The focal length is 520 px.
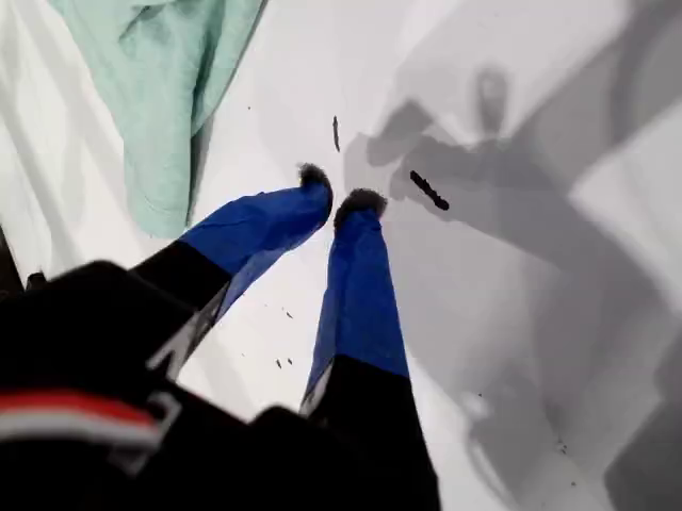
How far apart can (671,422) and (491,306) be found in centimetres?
6.6

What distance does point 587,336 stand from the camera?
0.582ft

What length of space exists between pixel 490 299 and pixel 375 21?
0.377ft

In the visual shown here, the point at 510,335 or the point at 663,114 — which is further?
the point at 510,335

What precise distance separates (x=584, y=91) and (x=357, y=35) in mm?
93

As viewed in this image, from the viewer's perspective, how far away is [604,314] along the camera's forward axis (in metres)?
0.17

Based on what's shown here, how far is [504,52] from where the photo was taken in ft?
0.55

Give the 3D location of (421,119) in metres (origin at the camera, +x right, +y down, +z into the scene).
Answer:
(0.032, -0.052, 0.198)

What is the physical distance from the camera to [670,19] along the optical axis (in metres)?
0.13

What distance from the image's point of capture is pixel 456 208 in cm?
19.9

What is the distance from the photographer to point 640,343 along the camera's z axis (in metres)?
0.17

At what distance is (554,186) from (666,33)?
0.167 feet

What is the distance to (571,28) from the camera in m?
0.15

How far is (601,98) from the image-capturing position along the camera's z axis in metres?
0.15

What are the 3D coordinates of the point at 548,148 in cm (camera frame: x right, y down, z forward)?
(6.7, -3.4, 16.7)

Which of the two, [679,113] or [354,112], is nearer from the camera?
[679,113]

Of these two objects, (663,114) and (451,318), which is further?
(451,318)

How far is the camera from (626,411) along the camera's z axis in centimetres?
17.5

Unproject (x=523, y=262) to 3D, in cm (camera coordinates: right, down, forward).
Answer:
(6.6, 0.2, 18.6)

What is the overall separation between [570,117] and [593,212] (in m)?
0.03
